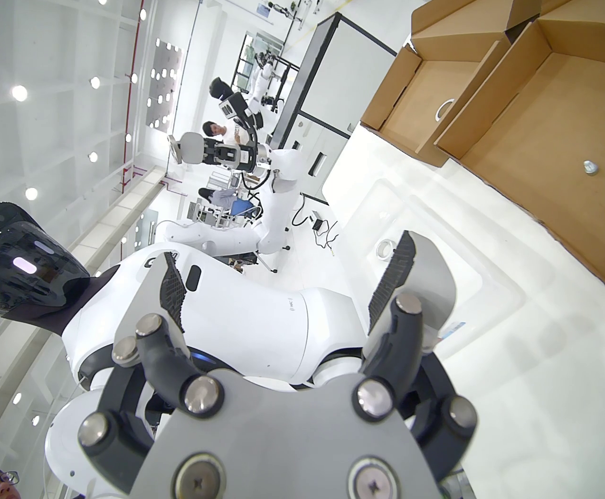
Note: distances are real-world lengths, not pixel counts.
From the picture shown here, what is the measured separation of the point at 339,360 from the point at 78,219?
6296 mm

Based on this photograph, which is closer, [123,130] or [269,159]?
[269,159]

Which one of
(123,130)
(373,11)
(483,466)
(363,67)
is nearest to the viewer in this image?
(483,466)

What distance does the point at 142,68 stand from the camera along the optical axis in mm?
4462

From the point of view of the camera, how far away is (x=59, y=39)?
276.9 centimetres

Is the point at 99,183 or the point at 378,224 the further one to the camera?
the point at 99,183

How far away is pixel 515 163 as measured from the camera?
0.329 meters

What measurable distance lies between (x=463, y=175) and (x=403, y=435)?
47.3cm

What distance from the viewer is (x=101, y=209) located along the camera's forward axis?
16.496 feet

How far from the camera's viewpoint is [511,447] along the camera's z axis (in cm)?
24.9

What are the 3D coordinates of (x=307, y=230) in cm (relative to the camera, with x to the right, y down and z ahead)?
(2.6, -26.2, 320.6)

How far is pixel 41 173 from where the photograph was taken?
3295 mm

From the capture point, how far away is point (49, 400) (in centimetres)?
349.0

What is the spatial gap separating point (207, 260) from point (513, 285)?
54.3cm

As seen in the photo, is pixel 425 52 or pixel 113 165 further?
pixel 113 165

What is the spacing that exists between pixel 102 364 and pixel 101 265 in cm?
585.5

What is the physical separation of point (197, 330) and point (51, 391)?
586.7cm

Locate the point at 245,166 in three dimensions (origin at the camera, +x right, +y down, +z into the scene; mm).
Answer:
(-135, -185, 504)

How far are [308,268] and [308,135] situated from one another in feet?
6.526

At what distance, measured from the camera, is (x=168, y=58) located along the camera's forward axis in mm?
4466

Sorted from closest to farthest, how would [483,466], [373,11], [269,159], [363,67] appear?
[483,466] < [269,159] < [363,67] < [373,11]

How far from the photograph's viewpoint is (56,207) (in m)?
3.836

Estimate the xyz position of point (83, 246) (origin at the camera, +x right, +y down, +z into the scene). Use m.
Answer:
(-4.658, -0.047, 4.432)
